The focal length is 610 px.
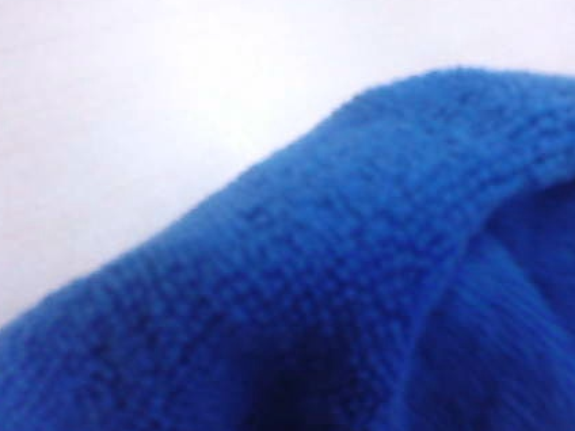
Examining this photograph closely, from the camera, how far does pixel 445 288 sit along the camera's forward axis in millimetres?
91

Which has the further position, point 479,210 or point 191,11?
point 191,11

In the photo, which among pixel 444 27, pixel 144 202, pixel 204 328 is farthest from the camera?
pixel 444 27

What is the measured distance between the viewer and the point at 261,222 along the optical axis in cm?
8.8

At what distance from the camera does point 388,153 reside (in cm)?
9.1

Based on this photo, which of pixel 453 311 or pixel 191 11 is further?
pixel 191 11

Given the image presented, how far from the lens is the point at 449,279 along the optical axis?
92mm

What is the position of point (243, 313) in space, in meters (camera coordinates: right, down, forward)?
(-0.006, 0.013, 0.084)

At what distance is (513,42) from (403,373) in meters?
0.106

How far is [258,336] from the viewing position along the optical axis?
85 mm

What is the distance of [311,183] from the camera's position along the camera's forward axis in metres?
0.090

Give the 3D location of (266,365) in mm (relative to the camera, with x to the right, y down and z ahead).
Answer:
(-3, 21, 86)

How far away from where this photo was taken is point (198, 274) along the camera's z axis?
8.7 centimetres

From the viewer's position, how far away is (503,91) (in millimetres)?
99

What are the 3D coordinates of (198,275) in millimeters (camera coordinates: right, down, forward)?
(-12, 8, 87)

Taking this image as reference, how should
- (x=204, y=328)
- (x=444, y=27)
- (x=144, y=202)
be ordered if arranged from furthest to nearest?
1. (x=444, y=27)
2. (x=144, y=202)
3. (x=204, y=328)

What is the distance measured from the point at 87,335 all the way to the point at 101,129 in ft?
0.138

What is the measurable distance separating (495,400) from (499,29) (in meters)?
0.102

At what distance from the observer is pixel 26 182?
10.8 cm

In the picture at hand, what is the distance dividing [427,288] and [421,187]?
0.57 inches

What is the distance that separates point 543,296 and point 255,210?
0.052 m

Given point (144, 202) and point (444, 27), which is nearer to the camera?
point (144, 202)
